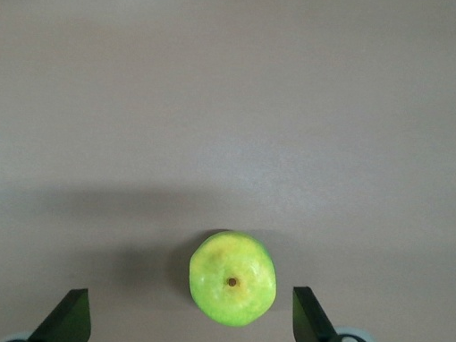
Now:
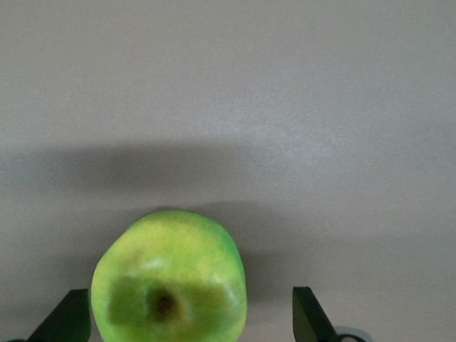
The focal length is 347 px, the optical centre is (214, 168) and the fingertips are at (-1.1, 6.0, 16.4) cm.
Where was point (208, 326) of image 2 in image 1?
[257, 294]
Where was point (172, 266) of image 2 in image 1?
[239, 259]
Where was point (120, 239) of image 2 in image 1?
[206, 244]
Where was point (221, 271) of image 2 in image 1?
[265, 264]
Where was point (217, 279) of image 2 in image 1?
[263, 269]
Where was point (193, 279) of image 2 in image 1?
[251, 267]
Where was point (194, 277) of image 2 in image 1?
[251, 266]
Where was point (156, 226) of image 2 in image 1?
[230, 238]
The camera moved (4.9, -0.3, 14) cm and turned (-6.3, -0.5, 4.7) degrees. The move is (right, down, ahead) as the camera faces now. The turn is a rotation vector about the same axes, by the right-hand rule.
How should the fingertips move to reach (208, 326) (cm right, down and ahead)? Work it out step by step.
Same point in image 1: (257, 294)
Lens distortion: small
Without the rotation = (257, 294) rotated by (6.3, 0.5, -4.7) degrees = (267, 249)
Shift in y = 249 - 326 = -77 px
Pixels from centre = 249 - 168 = 81 px
Depth = (focal length * move down - pixels from centre * move ahead) / shift = (347 * (-0.3) - 81 * 14) / (-77) = (-104.1 - 1134) / (-77) = -1238.1 / (-77) = 16.1 cm
Right of the camera = (x - centre x) * depth / focal length = (208 - 214) * 16.1 / 347 = -0.3 cm
Down from the camera = (y - centre y) * depth / focal length = (326 - 168) * 16.1 / 347 = 7.3 cm
From the fingertips = (right, down, depth) - fingertips = (-0.3, 7.3, 16.1) - (-1.1, 6.0, 16.4) = (0.8, 1.3, -0.3) cm
Between the fingers? maybe
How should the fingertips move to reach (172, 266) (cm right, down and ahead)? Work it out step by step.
Same point in image 1: (239, 259)
Lens distortion: small
Without the rotation = (239, 259) rotated by (6.3, 0.5, -4.7) degrees = (247, 217)
Shift in x = 247 - 172 = 75 px
Pixels from centre = 247 - 214 = 33 px
Depth = (focal length * move right - pixels from centre * move ahead) / shift = (347 * 4.9 - 33 * 14) / 75 = (1700.3 - 462) / 75 = 1238.3 / 75 = 16.5 cm
Right of the camera = (x - centre x) * depth / focal length = (172 - 214) * 16.5 / 347 = -2.0 cm
Down from the camera = (y - centre y) * depth / focal length = (266 - 168) * 16.5 / 347 = 4.7 cm
From the fingertips = (right, down, depth) - fingertips = (-2.0, 4.7, 16.5) - (-1.1, 6.0, 16.4) = (-0.9, -1.3, 0.1) cm
Between the fingers? maybe
